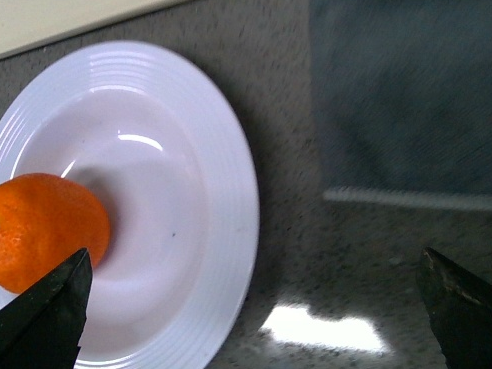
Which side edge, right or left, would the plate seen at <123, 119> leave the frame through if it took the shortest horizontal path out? left
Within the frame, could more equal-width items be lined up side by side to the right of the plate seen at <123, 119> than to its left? yes
